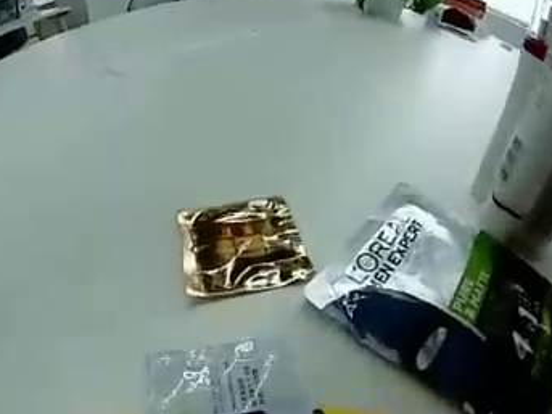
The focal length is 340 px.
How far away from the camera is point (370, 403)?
118mm

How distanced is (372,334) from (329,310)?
0.023 m

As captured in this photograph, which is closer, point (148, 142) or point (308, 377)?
point (308, 377)

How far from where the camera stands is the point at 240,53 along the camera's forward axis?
0.434 m

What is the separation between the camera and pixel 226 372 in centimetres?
12.5

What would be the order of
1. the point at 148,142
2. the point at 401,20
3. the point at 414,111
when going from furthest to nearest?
the point at 401,20 > the point at 414,111 > the point at 148,142

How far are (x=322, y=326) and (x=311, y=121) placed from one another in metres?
0.190

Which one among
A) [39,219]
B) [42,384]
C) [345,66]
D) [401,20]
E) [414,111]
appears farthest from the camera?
[401,20]

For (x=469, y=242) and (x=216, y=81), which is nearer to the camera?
(x=469, y=242)

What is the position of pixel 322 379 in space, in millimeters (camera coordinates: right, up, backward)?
(21, -69, -126)

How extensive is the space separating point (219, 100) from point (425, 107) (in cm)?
22.4

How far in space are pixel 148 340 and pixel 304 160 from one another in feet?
0.524

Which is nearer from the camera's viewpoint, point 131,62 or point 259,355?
point 259,355

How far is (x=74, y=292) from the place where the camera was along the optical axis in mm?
146

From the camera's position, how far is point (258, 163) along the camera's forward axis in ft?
0.767

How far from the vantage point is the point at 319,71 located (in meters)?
0.393

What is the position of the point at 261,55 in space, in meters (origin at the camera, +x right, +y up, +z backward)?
(-0.014, 0.206, -0.431)

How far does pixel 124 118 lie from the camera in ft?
0.933

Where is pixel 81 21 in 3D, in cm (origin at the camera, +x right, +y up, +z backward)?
(-144.8, 155.1, -209.6)

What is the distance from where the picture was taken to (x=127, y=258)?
0.165 meters

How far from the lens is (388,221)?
0.198 meters

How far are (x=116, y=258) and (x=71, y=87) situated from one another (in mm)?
320

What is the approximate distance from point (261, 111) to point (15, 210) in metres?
0.216
